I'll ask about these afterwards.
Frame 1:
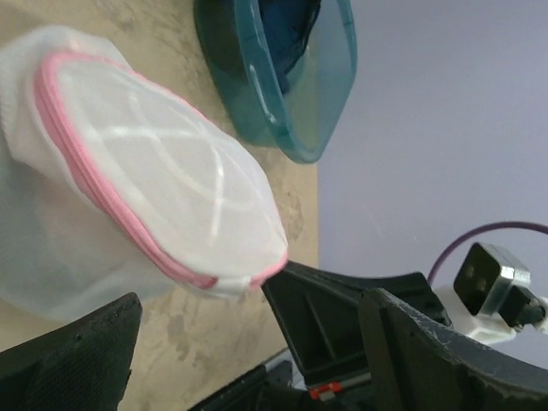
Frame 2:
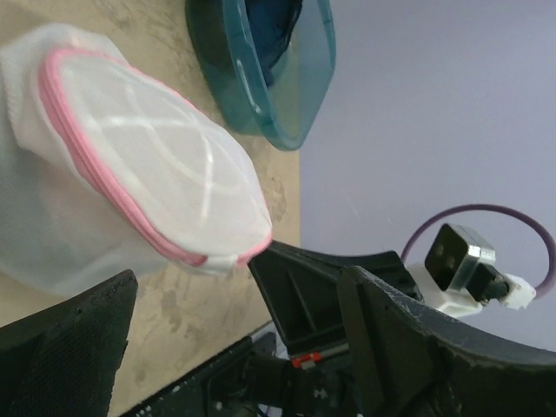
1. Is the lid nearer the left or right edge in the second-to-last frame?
Left
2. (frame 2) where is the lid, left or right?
Left
